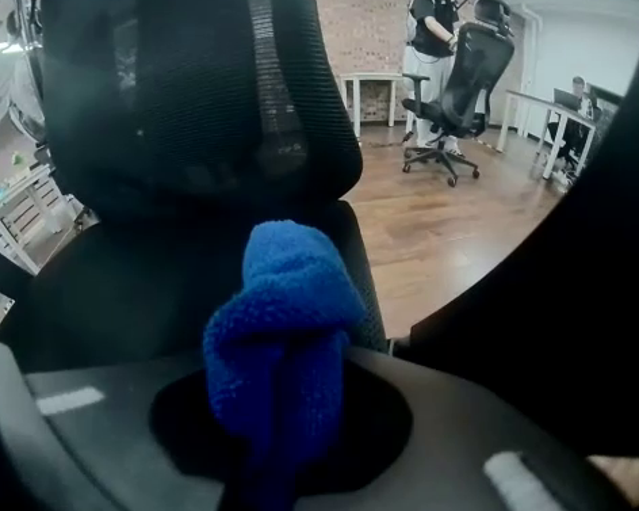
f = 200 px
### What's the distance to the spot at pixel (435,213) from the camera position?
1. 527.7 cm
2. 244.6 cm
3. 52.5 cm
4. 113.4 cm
4.

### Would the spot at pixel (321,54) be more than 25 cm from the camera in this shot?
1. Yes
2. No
2.

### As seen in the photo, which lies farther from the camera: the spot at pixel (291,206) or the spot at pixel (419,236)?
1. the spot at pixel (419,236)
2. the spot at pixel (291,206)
1.

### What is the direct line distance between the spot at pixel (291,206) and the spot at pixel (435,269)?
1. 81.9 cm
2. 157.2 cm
1.

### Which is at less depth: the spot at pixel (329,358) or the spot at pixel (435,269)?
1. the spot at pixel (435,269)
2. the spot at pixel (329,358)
2.

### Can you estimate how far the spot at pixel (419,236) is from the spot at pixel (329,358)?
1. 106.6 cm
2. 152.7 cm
1.

